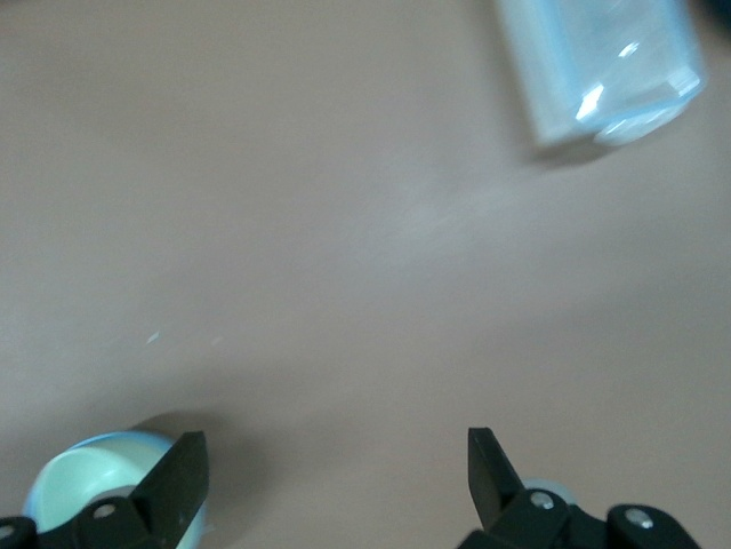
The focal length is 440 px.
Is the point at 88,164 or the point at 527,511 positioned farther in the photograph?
the point at 88,164

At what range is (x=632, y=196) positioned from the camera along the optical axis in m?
0.468

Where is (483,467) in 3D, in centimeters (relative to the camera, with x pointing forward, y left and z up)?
(12.7, -3.3, -5.5)

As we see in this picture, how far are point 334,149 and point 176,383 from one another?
0.269 m

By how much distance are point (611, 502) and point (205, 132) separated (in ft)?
1.793

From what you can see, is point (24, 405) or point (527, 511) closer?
point (527, 511)

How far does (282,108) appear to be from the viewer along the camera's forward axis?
1.426 feet

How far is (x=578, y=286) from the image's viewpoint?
1.491 feet

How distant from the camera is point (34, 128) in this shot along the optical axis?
40.9 centimetres

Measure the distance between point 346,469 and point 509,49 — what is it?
1.498 feet

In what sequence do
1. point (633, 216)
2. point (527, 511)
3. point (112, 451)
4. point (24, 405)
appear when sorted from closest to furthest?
point (527, 511) → point (112, 451) → point (24, 405) → point (633, 216)

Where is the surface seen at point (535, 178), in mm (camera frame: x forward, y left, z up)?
(457, -173, 101)

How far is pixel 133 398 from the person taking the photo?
0.404 metres

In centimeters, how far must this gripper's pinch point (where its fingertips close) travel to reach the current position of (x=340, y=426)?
27.2

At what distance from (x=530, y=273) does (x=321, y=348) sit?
224 millimetres

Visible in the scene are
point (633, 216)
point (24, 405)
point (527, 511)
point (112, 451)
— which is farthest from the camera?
point (633, 216)

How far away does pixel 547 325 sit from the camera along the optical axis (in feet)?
1.471

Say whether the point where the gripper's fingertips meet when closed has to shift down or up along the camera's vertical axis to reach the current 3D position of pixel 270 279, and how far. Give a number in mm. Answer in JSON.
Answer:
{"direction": "up", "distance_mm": 57}

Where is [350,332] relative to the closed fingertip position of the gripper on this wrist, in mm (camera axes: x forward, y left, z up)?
(265, 7, 6)

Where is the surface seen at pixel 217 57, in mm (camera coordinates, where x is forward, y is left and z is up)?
(431, 148, 214)

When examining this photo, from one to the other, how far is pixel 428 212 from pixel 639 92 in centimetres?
22.0

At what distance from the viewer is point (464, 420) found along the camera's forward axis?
17.12 inches

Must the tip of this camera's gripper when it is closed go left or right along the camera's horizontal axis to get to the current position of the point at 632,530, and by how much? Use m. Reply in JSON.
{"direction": "right", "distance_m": 0.066}

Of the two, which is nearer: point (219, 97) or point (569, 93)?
point (569, 93)

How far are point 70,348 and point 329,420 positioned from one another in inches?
9.74

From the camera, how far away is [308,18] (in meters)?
0.442

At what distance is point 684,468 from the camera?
1.486 feet
